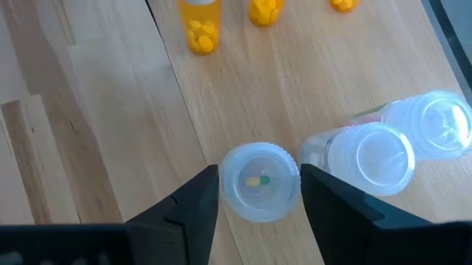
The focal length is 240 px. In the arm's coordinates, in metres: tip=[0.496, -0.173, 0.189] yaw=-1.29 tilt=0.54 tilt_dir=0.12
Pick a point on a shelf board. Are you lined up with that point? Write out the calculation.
Shelf board: at (110, 110)
Where the gripper would land: (263, 173)
Offset right in the image ≈ -0.152 m
Offset up in the image ≈ 0.076 m
Image right, in the arm's axes = (cos(yaw), sin(yaw)) = (cos(-1.29), sin(-1.29)) = (0.277, -0.961)
Image up, in the arm's axes = (-sin(yaw), cos(yaw)) = (0.961, 0.277)
Move = offset right × image right + offset up × image up = -0.152 × (0.277, -0.961) + 0.076 × (0.961, 0.277) = (0.031, 0.167) m
Target = tip + move = (0.496, -0.173) + (0.031, 0.167) = (0.527, -0.006) m
Distance to move = √(0.031² + 0.167²) = 0.170 m
Lined up (within 0.02 m)? 0.170 ≥ 0.02, so no
